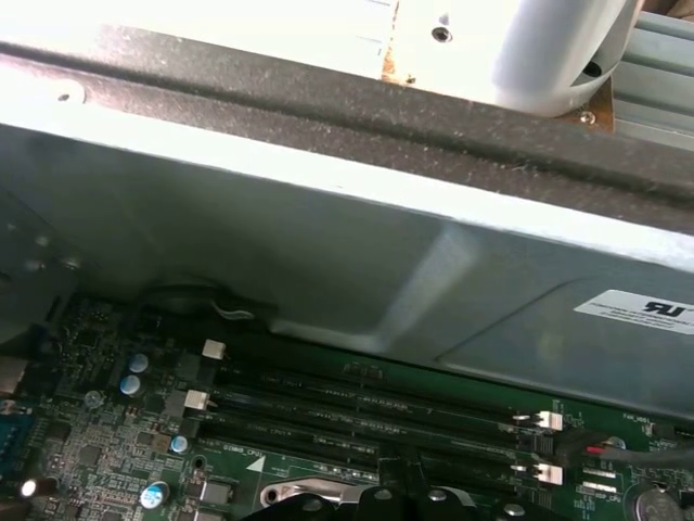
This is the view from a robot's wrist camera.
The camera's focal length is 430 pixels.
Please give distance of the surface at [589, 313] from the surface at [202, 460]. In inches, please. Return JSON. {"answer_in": 6.0}
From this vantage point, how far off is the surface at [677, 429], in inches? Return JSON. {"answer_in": 7.7}
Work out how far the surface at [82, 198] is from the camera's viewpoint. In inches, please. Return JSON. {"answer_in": 4.1}
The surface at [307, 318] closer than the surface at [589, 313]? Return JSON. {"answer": false}
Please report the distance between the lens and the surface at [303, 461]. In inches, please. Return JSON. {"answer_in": 6.9}
